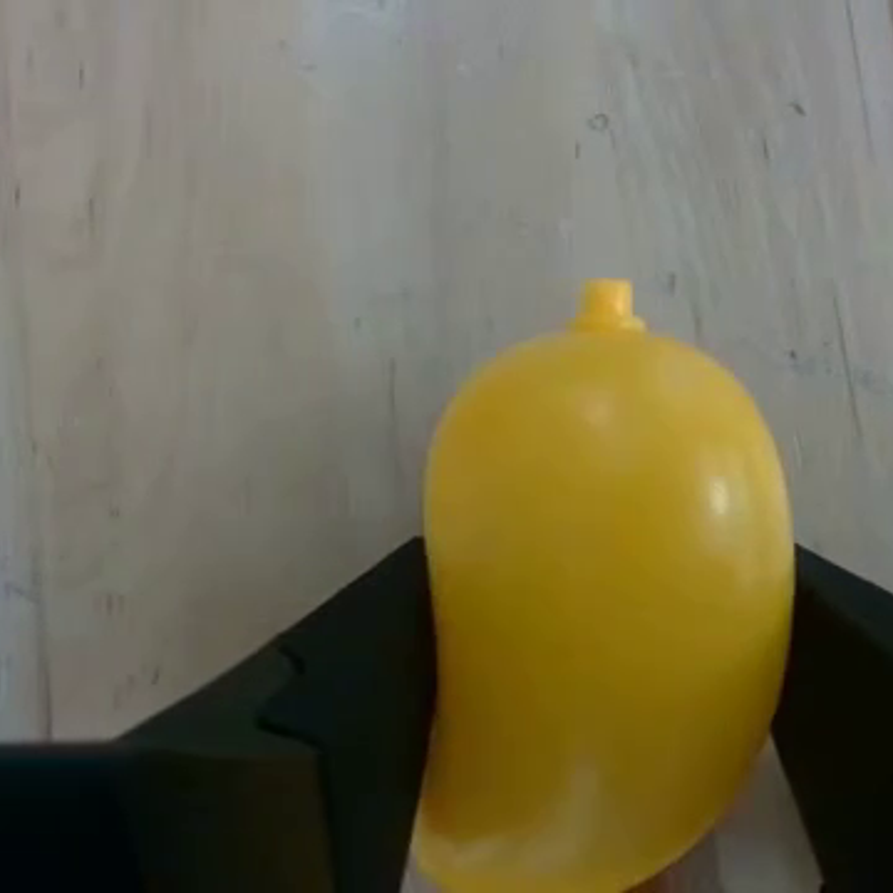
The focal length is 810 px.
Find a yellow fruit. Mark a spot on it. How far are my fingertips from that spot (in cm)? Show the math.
Where the fingertips would meet: pixel (609, 581), depth ≈ 10.9 cm
Yellow fruit: pixel (606, 571), depth ≈ 8.1 cm
Ahead = object depth − fingertip depth = 8.1 − 10.9 = -2.8 cm
Right of the fingertips ≈ -0.3 cm
Down from the fingertips ≈ -0.6 cm
Straight-line distance = √(ahead² + right² + down²) = √((-2.8)² + (-0.3)² + (-0.6)²) = 2.9 cm
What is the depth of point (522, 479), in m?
0.083
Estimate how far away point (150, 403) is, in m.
0.113
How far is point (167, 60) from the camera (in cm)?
11.7
